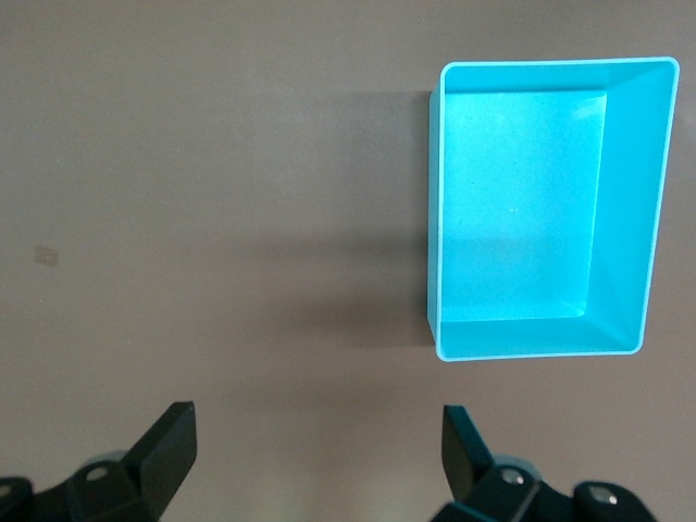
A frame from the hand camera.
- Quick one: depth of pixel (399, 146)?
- ~52.5 centimeters.
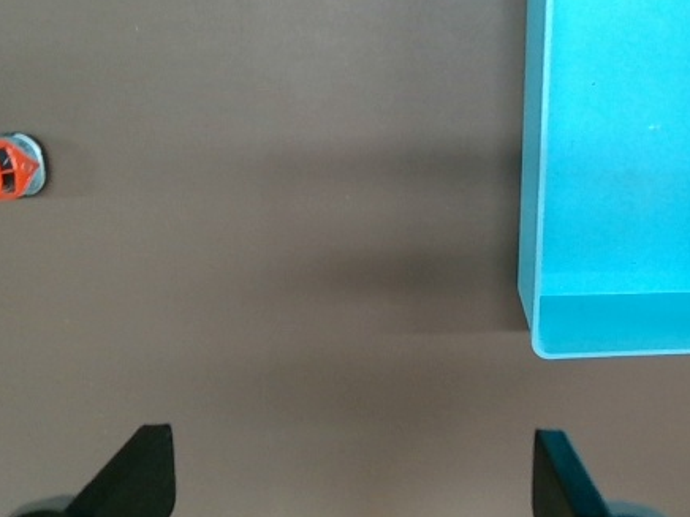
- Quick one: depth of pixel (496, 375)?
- ~57.1 centimeters.
